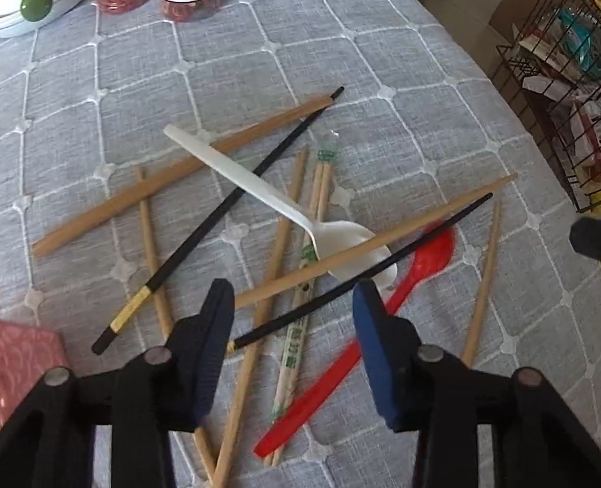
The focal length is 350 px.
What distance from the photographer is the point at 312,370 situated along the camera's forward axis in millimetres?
190

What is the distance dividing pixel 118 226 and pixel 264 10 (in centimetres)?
22.5

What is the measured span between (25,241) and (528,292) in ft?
1.179

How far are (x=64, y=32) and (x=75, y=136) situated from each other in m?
0.138

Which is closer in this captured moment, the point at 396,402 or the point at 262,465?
the point at 396,402

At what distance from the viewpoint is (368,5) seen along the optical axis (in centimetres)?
27.9

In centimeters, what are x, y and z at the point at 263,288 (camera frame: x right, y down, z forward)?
(-2.0, 2.5, 18.7)

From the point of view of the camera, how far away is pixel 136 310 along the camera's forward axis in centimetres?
17.9

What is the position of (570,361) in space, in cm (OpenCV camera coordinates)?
(21.2, 10.0, 20.2)

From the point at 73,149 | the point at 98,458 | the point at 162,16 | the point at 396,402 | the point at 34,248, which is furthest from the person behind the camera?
the point at 162,16

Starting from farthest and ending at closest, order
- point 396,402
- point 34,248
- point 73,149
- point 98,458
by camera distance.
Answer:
point 73,149 > point 34,248 > point 98,458 > point 396,402

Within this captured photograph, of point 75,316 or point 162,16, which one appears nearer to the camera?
point 75,316

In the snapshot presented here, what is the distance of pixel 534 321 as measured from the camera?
0.689 feet

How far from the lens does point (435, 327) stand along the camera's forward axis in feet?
0.670

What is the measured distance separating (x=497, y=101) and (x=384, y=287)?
0.213 metres

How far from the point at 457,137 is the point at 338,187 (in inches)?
4.45

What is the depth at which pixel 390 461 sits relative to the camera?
0.178 m

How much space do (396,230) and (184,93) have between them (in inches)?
6.98

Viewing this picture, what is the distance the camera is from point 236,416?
169 millimetres

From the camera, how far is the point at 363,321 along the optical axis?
10.5 centimetres

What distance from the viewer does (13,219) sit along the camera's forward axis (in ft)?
0.604

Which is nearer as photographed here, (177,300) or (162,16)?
(177,300)

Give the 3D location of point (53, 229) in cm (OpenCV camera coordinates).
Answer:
(-16.3, -0.5, 18.9)
